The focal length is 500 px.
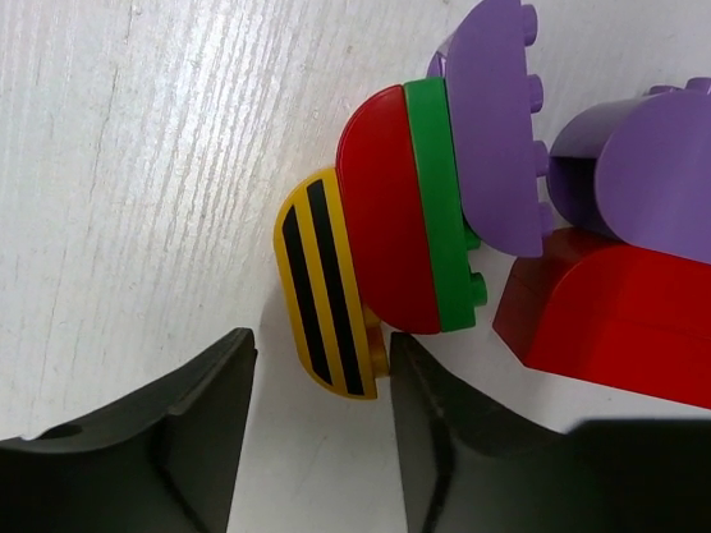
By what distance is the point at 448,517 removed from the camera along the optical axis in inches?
2.65

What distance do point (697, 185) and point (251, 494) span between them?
169mm

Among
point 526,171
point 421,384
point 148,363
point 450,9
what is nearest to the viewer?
point 421,384

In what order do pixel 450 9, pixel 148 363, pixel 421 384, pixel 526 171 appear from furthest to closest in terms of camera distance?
1. pixel 148 363
2. pixel 450 9
3. pixel 526 171
4. pixel 421 384

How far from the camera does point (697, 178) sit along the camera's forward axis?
126 mm

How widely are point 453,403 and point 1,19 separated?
0.162 metres

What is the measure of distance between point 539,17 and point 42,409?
204mm

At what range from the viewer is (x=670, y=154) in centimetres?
12.4

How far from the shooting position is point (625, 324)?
13.4 cm

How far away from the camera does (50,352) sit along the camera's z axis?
16.6 centimetres

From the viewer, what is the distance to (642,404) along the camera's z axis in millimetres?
174

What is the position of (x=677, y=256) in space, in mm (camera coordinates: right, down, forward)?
(82, -3, 130)

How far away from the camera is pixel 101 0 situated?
0.467ft

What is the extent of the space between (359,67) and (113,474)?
0.413 ft

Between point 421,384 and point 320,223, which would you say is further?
point 320,223

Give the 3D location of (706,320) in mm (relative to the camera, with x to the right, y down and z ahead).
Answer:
(93, 14, 134)

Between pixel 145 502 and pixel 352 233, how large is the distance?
78 mm

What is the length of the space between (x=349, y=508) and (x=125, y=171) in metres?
0.140

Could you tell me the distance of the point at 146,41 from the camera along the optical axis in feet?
0.476

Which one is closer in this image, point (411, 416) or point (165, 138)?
point (411, 416)

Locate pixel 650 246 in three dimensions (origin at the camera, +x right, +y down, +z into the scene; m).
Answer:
(0.075, -0.005, 0.129)

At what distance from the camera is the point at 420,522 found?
9.1 centimetres

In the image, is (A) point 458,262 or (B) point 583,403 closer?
(A) point 458,262
